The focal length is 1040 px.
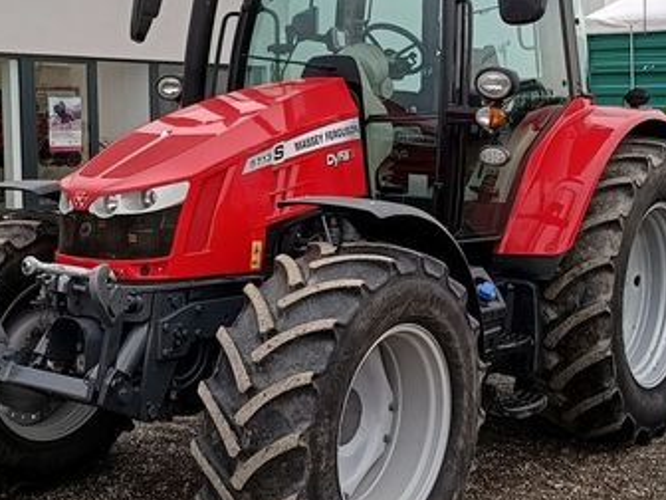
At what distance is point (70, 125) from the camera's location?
14264 millimetres

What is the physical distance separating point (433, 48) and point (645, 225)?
5.07ft

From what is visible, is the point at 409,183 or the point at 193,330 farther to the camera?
the point at 409,183

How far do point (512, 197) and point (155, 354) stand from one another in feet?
5.15

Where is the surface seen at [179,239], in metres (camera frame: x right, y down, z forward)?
(-0.46, -0.03, 3.11)

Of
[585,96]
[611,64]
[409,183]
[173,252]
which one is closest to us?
[173,252]

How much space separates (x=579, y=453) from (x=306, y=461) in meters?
1.98

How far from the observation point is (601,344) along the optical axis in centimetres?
389

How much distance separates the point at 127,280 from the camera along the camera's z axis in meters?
3.13

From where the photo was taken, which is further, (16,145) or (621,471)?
(16,145)

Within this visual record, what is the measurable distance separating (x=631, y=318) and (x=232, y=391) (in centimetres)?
251

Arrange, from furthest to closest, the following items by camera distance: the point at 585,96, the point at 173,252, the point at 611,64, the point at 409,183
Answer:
the point at 611,64, the point at 585,96, the point at 409,183, the point at 173,252

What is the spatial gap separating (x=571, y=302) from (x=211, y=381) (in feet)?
5.43

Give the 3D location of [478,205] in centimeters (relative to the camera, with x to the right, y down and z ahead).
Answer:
(54, -17, 389)

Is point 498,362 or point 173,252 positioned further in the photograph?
point 498,362

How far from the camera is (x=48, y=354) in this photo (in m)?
3.26

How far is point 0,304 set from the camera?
362 cm

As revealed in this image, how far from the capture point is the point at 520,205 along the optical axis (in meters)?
3.94

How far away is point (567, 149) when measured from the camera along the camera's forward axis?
413 cm

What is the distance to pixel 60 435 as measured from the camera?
3.84 m

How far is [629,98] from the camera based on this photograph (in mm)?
5417

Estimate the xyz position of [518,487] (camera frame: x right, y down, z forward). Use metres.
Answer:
(0.69, 0.88, 3.94)

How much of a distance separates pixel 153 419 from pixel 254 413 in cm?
58
